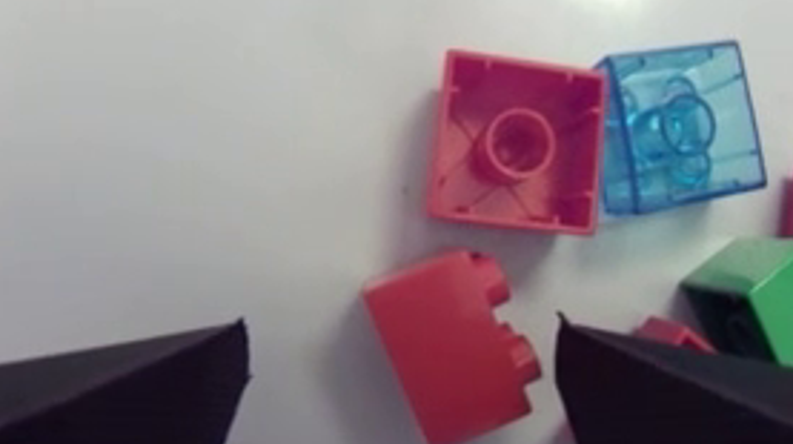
How far does the big red brick at (x=516, y=141) lie from the point of view of this shot? Use mm. A rough figure will do. Answer in JSON.
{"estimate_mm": 125}
How much jaw opening does the small red brick at (x=450, y=348) require? Use mm. A rough figure will do. Answer in JSON.
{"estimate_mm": 21}
Depth estimate for the green brick at (x=768, y=302), please. Use mm. A rough figure will do. Answer in JSON.
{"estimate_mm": 109}
Please report the distance between the lens and the small red brick at (x=450, y=348). Use mm. A rough figure will do. Answer in JSON.
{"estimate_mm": 107}
